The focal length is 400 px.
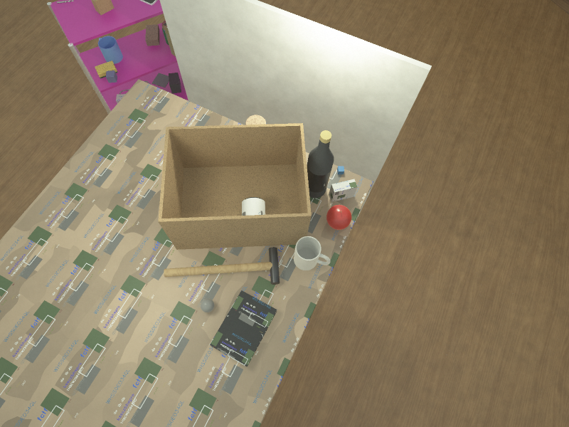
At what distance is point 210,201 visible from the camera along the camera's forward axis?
4.260 feet

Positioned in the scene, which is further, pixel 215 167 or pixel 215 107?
pixel 215 107

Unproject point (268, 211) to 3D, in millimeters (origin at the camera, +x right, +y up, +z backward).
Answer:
(-52, 6, -1289)

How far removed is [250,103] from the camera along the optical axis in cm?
171.6

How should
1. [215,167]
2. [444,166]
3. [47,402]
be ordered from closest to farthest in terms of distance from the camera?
[47,402] → [215,167] → [444,166]

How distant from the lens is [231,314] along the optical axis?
1130mm

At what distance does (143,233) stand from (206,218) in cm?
32.4

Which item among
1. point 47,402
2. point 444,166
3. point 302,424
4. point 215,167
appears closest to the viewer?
point 47,402

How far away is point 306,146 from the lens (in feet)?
5.903

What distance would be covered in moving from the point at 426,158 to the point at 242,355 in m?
1.805

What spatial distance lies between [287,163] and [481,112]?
1.821 metres

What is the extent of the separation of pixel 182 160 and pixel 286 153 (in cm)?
34.2

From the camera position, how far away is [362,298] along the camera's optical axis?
2.052m

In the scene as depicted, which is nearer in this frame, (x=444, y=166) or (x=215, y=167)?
(x=215, y=167)

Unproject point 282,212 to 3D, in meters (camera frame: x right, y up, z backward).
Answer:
(-0.006, 0.003, -1.289)

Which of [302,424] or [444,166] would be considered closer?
[302,424]

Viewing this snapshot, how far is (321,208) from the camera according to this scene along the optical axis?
4.275ft

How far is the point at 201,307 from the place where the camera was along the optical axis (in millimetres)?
1128

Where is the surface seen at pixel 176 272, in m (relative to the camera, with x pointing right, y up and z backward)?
(-0.319, -0.174, -1.175)

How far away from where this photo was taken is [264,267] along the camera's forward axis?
3.905 feet

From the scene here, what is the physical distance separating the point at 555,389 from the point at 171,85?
246.3 cm

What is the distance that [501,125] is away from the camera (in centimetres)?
253.6

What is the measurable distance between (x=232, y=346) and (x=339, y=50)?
95.1 cm
